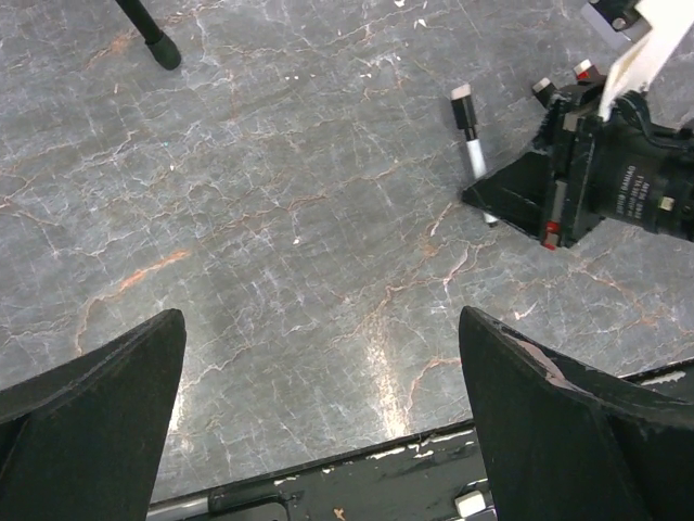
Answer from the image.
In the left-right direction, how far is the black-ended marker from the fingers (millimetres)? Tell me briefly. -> Something like 112 millimetres to the right.
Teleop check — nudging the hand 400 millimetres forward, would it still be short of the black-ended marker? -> No
